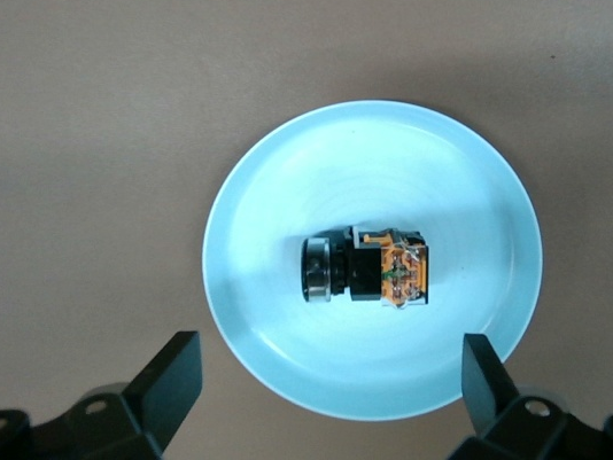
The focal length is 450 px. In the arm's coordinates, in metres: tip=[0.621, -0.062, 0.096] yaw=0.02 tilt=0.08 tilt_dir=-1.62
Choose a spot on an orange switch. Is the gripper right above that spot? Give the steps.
Orange switch: pixel (366, 266)
Going straight down, the gripper lands at: (340, 286)
Gap right in the image ≈ 0.013 m
Gap up in the image ≈ 0.012 m
Image right, in the arm's axes = (cos(yaw), sin(yaw)) = (cos(0.02), sin(0.02)) = (1.000, 0.020)
Image up, in the arm's axes = (-sin(yaw), cos(yaw)) = (-0.020, 1.000)
Move = gap right × image right + gap up × image up = 0.013 × (1.000, 0.020) + 0.012 × (-0.020, 1.000) = (0.013, 0.012) m
Target = tip + move = (0.621, -0.062) + (0.013, 0.012) = (0.634, -0.050) m
Length of the move = √(0.013² + 0.012²) = 0.018 m
Lined up (within 0.02 m)? 0.018 < 0.02, so yes
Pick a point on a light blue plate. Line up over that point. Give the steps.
Light blue plate: pixel (366, 168)
Going straight down, the gripper lands at: (340, 286)
Gap right in the image ≈ 0.014 m
Gap up in the image ≈ 0.060 m
Image right, in the arm's axes = (cos(yaw), sin(yaw)) = (cos(0.02), sin(0.02)) = (1.000, 0.020)
Image up, in the arm's axes = (-sin(yaw), cos(yaw)) = (-0.020, 1.000)
Move = gap right × image right + gap up × image up = 0.014 × (1.000, 0.020) + 0.060 × (-0.020, 1.000) = (0.013, 0.060) m
Target = tip + move = (0.621, -0.062) + (0.013, 0.060) = (0.634, -0.002) m
Length of the move = √(0.013² + 0.060²) = 0.061 m
Lined up already (within 0.02 m)? 0.061 ≥ 0.02, so no
